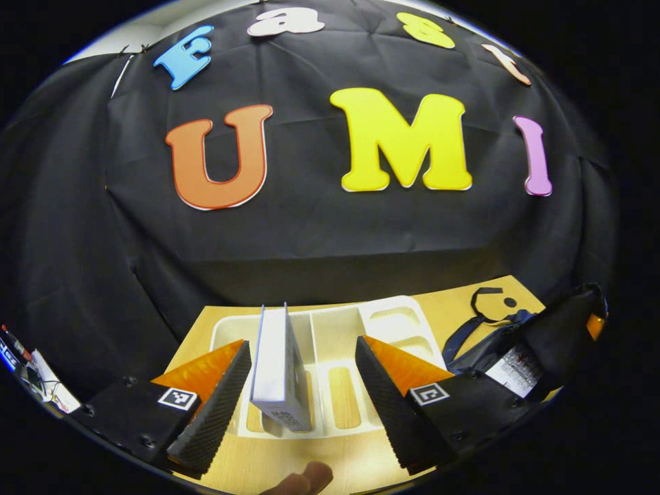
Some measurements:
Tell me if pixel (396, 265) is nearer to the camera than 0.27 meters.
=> no
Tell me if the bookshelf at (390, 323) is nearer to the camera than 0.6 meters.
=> yes
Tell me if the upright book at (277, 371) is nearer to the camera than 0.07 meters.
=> no
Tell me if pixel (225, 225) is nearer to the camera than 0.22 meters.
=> no
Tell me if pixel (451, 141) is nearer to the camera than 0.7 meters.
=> yes
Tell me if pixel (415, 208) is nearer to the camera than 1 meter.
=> yes
